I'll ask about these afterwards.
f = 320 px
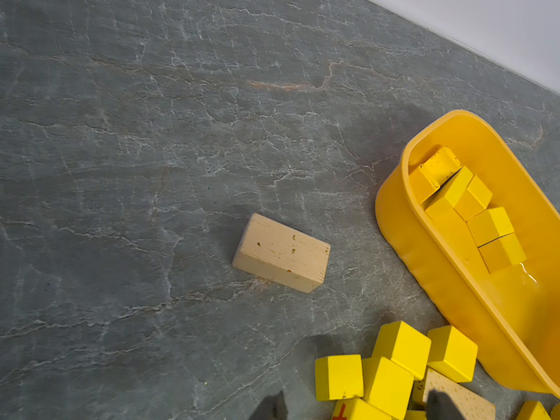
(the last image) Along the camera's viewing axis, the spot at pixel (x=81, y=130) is 25.1 cm out.
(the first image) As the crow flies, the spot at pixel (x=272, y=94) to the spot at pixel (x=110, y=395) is 24.4 cm.
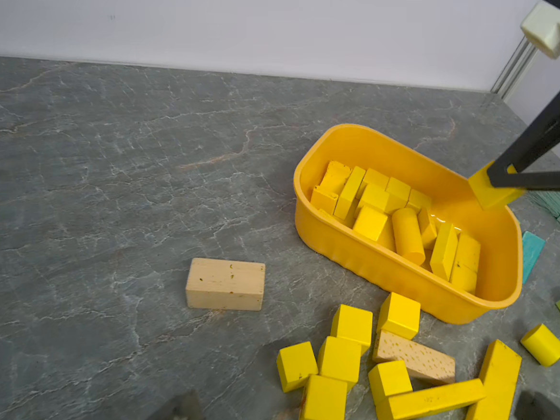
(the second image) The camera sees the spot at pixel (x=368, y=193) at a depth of 36.6 cm.
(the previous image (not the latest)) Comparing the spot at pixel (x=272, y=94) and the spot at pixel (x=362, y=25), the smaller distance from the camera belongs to the spot at pixel (x=272, y=94).
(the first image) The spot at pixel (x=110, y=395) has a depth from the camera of 19.4 cm.
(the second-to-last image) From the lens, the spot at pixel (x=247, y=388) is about 20.9 cm away.
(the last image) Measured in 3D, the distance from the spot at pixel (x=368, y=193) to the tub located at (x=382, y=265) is 10.4 cm.
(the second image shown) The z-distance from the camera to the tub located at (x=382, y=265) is 28.6 cm.
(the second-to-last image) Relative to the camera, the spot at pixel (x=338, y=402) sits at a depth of 21.1 cm.
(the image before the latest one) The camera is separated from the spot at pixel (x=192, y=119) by 27.9 cm.
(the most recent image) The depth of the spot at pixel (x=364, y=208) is 33.7 cm.
